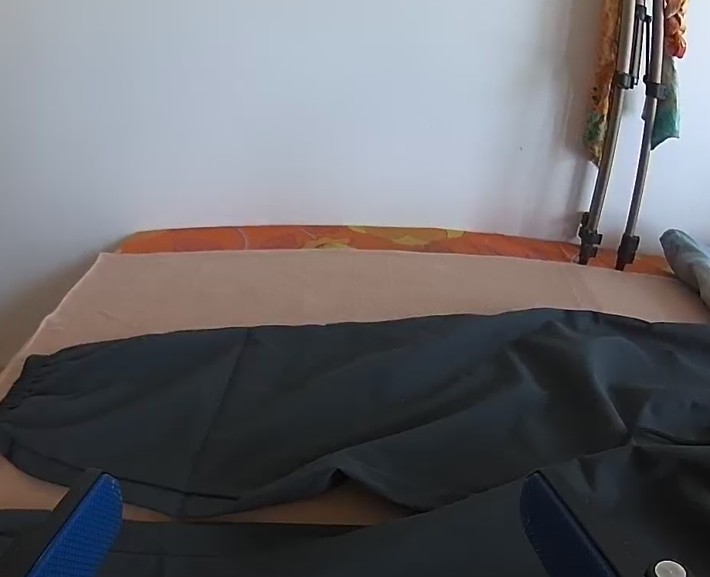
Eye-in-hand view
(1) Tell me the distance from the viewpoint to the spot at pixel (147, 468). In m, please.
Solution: That's 0.268 metres.
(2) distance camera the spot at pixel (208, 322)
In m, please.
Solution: It's roughly 0.431 metres from the lens.
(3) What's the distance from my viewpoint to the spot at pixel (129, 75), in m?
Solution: 0.515 metres, roughly.
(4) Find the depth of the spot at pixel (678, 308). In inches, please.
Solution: 19.0 inches, roughly.
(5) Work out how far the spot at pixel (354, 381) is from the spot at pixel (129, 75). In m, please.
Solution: My estimate is 0.481 metres.
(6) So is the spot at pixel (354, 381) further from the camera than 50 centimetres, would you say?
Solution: no
